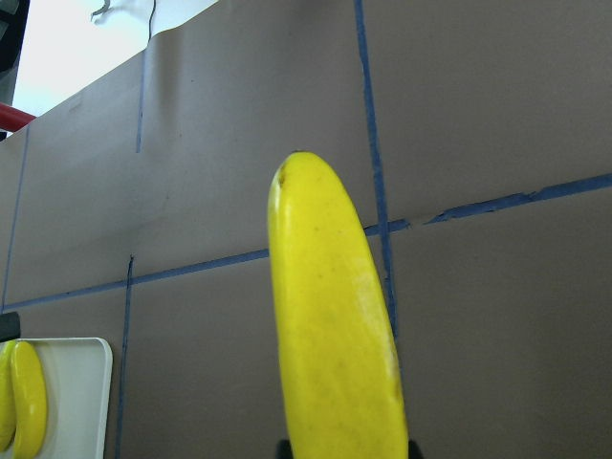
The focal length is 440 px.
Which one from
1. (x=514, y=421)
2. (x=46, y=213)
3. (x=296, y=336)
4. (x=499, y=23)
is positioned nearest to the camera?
(x=296, y=336)

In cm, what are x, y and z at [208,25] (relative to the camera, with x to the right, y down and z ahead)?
(-14.6, -30.2, 65.8)

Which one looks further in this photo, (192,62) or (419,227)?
(192,62)

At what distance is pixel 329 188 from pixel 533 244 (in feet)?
0.83

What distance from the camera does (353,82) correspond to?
19.09 inches

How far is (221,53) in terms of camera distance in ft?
2.06

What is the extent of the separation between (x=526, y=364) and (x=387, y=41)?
0.34 metres

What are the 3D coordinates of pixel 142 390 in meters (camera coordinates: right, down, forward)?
(-0.214, 0.211, 0.572)

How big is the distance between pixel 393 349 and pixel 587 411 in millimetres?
254

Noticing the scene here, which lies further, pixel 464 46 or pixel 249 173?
pixel 249 173

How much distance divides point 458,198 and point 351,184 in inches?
4.41

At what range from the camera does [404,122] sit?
1.438 ft

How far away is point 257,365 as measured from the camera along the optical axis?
1.564 feet

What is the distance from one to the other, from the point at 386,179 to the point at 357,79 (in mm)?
125

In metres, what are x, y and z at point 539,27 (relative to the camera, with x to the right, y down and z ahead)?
(0.202, -0.175, 0.383)

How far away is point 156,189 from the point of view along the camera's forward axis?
64.6cm

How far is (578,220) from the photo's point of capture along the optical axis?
336 mm

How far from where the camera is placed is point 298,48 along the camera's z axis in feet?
1.78

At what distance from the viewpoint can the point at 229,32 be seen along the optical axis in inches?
24.71

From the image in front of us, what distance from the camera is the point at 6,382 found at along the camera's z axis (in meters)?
0.69

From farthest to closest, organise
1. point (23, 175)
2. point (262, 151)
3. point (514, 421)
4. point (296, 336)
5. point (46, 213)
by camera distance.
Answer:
point (23, 175)
point (46, 213)
point (262, 151)
point (514, 421)
point (296, 336)

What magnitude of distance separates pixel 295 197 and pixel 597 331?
0.28m

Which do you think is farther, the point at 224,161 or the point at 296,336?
the point at 224,161
